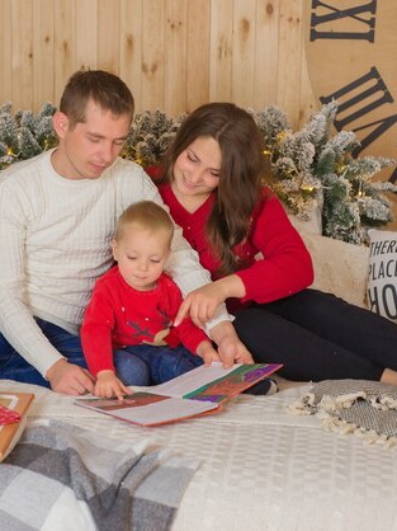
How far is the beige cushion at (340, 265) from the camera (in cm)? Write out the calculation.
Opposite edges: (302, 233), (365, 307)
True size ≈ 28.1 cm
Apparent size = √((365 − 302)² + (307 − 233)²) = 97 px
Focal length ≈ 890 px
Distance = focal length × true size / apparent size = 890 × 28.1 / 97 = 257.8 cm
